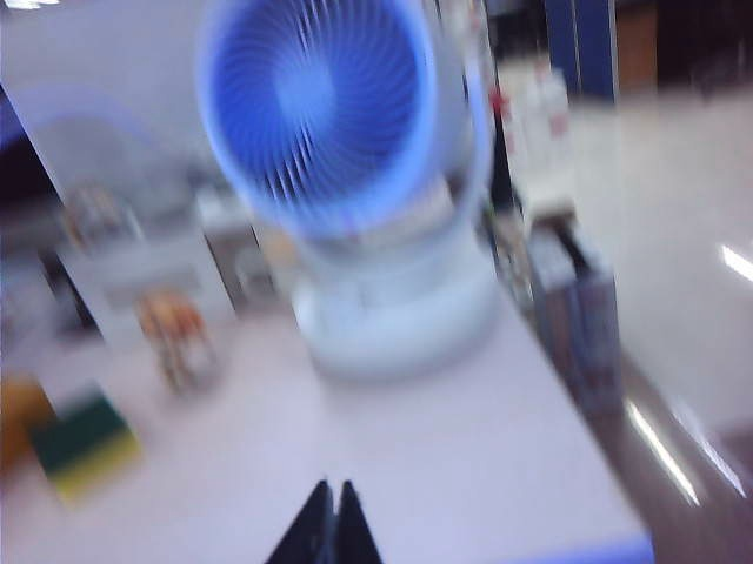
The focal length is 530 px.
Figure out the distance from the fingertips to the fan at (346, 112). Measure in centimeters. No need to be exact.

Roughly 35 cm

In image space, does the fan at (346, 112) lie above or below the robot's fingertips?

Above

